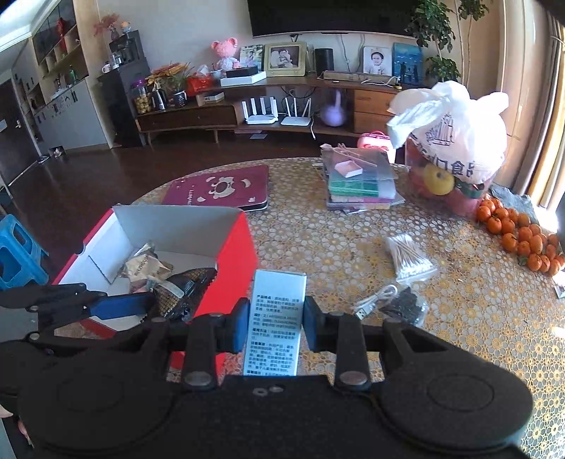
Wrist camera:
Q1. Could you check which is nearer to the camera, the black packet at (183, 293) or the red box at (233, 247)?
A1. The black packet.

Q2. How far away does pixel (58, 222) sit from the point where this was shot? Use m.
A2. 1.626 metres.

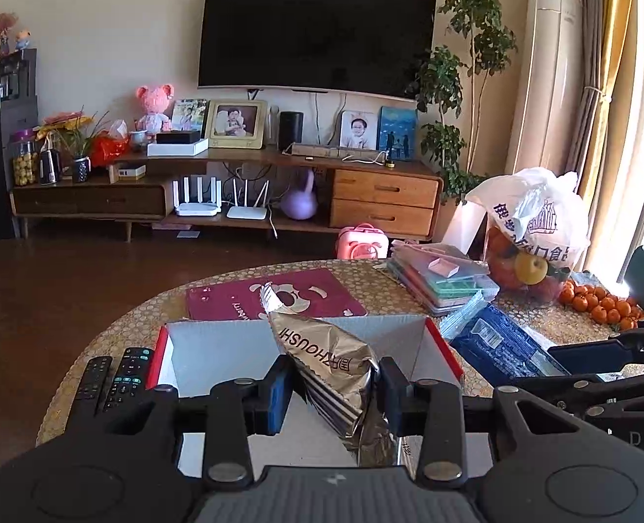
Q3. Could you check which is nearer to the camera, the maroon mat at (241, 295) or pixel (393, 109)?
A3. The maroon mat at (241, 295).

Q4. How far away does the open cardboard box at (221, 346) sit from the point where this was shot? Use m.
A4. 0.359 metres.

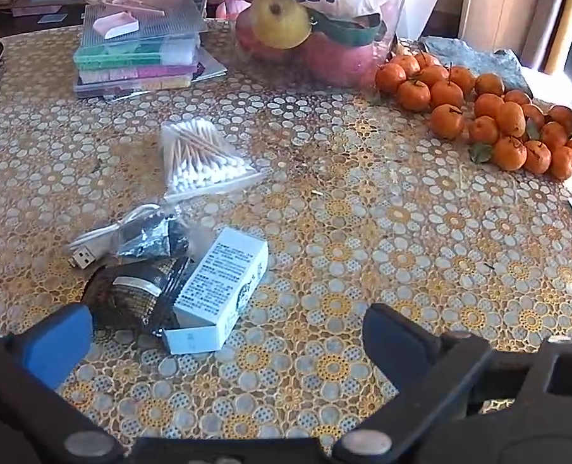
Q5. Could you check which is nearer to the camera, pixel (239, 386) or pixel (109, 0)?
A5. Pixel (239, 386).

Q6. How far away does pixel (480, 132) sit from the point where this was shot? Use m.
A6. 0.430 metres.

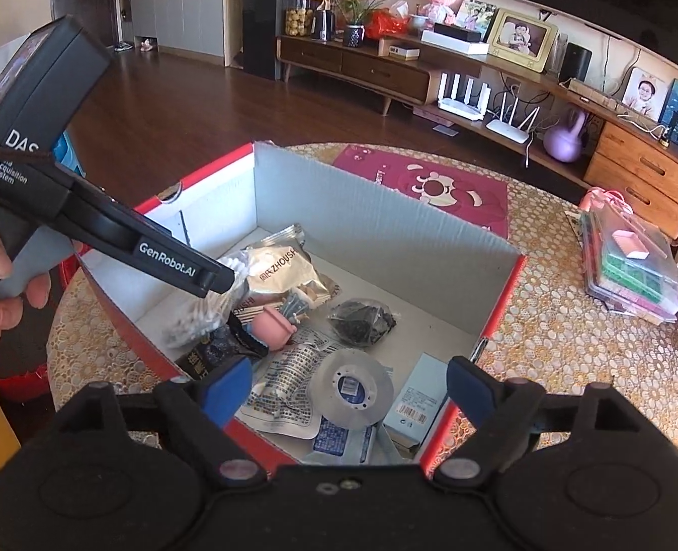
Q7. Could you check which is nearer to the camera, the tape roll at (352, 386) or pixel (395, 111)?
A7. The tape roll at (352, 386).

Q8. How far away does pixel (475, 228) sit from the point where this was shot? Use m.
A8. 0.273 metres.

